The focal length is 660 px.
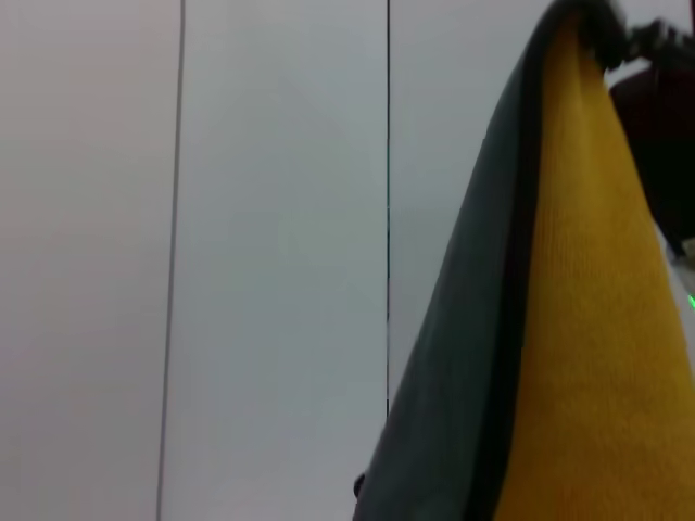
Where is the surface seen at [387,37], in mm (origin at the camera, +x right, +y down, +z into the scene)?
(61, -295, 867)

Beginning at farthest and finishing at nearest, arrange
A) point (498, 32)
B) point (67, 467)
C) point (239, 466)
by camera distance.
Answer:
point (498, 32)
point (239, 466)
point (67, 467)

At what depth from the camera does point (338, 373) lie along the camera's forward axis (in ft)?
2.455

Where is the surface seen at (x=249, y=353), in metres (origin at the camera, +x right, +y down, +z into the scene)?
(-0.086, 0.085, 0.628)

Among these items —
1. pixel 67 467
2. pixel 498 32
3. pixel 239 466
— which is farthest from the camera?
pixel 498 32

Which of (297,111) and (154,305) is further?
(297,111)

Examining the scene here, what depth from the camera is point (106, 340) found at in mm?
506

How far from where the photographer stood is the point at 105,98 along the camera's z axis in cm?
50.1

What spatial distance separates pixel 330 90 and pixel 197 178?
239 millimetres

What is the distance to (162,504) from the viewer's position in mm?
560

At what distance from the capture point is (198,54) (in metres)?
0.579

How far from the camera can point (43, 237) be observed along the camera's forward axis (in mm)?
465

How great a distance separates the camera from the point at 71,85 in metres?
0.479

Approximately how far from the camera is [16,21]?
1.469ft

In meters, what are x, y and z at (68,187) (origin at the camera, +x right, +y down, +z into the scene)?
(-0.195, -0.055, 0.479)

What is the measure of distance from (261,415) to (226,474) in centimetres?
6.4

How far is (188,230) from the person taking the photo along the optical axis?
0.566m

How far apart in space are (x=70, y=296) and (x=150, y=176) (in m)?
0.116

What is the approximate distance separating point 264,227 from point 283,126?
0.359 feet

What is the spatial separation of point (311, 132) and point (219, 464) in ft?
1.141

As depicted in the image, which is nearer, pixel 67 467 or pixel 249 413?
pixel 67 467

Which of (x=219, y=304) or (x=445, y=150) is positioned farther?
(x=445, y=150)

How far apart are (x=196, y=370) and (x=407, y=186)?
1.293 ft
